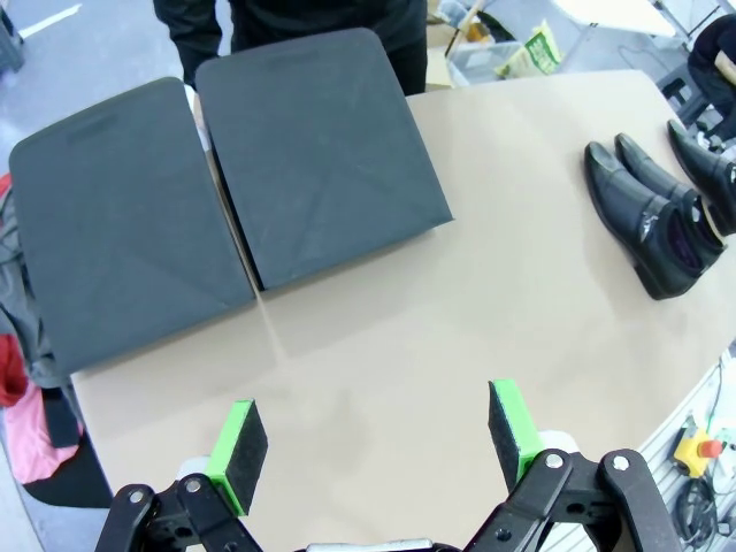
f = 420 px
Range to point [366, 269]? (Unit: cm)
47 centimeters.

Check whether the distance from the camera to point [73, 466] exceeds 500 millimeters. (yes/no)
Yes.

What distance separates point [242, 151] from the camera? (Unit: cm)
38 centimeters.

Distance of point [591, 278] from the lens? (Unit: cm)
53 centimeters.

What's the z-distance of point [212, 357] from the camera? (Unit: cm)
41 centimeters.

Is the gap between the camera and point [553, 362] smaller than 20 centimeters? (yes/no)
No.

